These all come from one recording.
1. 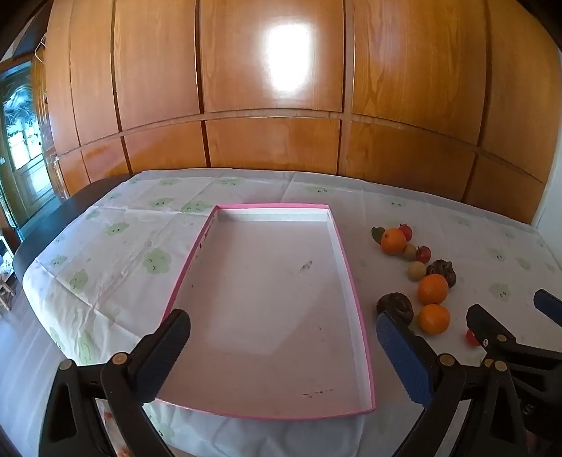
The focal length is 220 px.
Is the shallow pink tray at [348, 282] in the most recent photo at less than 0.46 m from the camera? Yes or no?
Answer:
Yes.
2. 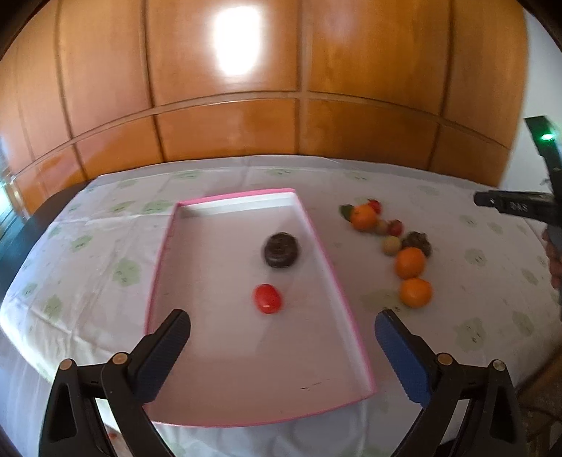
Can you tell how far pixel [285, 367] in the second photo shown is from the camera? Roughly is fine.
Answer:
I'd estimate 0.17 m.
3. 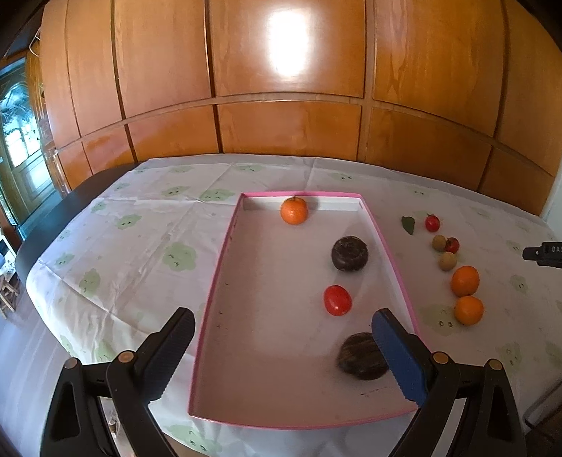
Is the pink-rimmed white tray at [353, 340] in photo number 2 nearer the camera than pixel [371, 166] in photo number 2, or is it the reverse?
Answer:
Going with the pink-rimmed white tray at [353, 340] in photo number 2.
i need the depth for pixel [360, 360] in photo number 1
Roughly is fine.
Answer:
Maybe 0.17 m.
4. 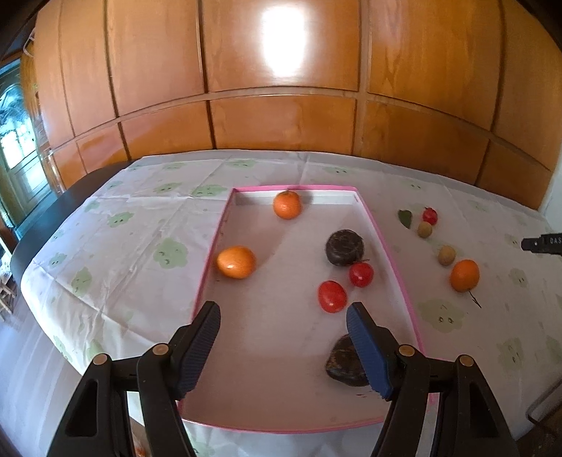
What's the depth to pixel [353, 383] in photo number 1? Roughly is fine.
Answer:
The depth is 0.16 m.
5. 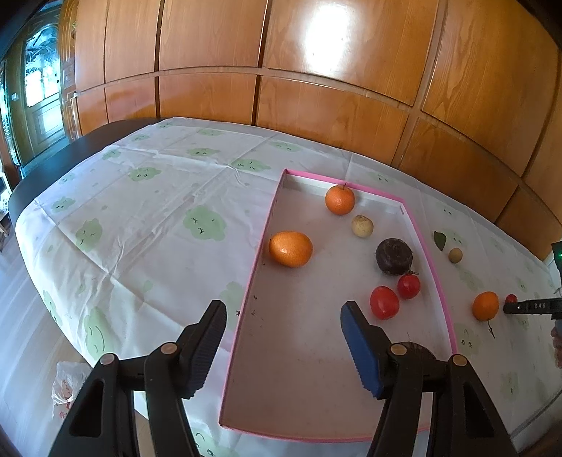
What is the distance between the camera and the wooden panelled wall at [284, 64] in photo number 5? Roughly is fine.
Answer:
Its depth is about 0.44 m.
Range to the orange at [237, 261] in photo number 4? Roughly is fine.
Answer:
About 0.22 m from the camera.
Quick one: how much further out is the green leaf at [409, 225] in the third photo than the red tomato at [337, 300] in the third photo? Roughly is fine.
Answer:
Something like 0.12 m.
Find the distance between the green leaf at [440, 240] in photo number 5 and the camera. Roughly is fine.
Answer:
Somewhere near 0.29 m.
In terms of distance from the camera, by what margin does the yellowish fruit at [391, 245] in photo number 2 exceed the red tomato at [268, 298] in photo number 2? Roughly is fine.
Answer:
The yellowish fruit at [391, 245] in photo number 2 is 0.08 m farther back.
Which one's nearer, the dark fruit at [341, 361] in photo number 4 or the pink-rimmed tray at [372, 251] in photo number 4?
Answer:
Going with the dark fruit.
